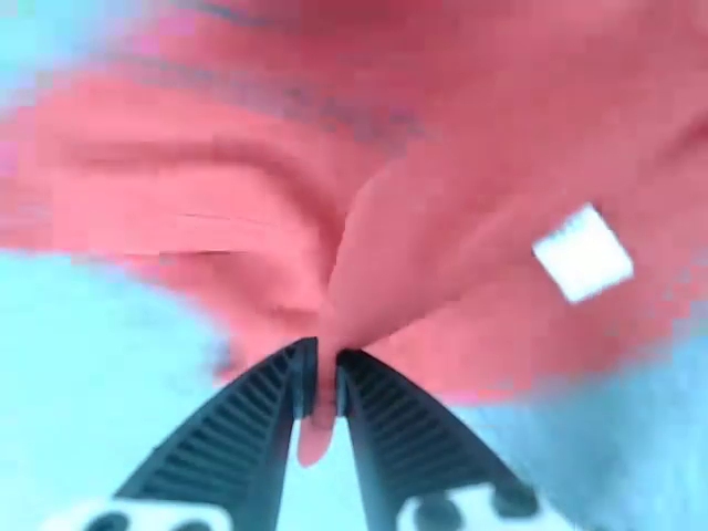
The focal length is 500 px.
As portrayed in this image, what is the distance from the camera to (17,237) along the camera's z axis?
22.6cm

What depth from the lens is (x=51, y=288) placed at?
0.234 meters

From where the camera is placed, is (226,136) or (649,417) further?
(649,417)

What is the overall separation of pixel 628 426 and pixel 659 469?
2.8 centimetres

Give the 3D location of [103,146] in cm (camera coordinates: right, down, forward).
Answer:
(-10.5, -5.0, 21.1)

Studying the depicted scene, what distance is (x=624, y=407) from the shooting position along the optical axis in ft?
0.748

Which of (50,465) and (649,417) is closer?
(649,417)

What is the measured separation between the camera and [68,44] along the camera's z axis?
195 mm

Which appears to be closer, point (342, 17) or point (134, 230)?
point (342, 17)

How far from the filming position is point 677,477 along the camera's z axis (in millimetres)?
234

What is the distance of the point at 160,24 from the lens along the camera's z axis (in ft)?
0.624

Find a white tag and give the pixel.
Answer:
(582, 253)

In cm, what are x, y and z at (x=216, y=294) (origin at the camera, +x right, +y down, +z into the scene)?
(-6.2, 1.3, 22.8)

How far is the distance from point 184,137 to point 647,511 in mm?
273

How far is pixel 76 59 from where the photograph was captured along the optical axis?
196 mm

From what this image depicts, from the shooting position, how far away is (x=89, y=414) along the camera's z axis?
253 mm

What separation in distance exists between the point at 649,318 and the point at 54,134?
261 mm

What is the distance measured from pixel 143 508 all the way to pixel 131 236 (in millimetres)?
171
